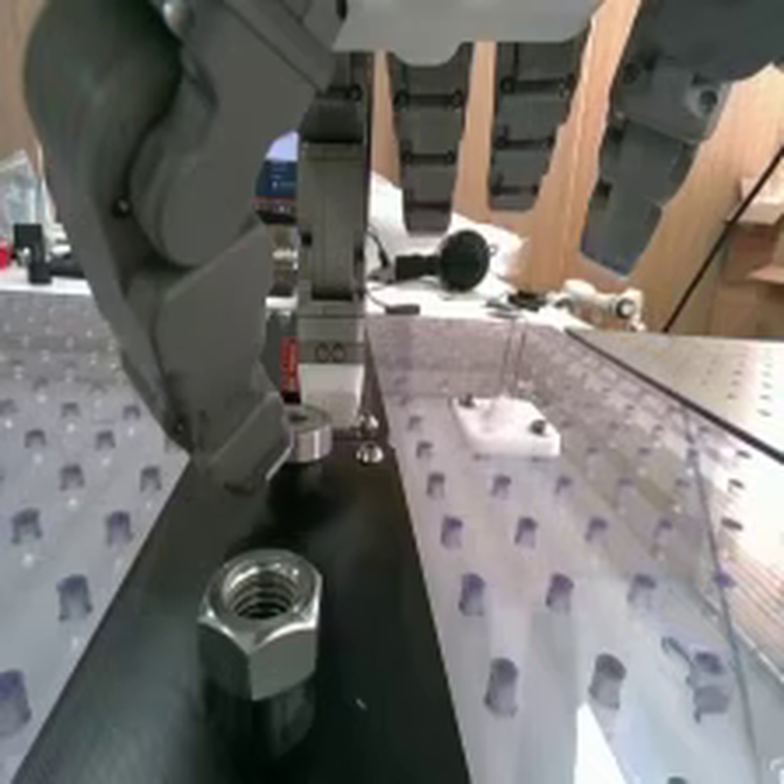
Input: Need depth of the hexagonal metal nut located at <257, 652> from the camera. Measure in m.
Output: 0.069
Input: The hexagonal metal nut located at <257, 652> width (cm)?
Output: 1.8
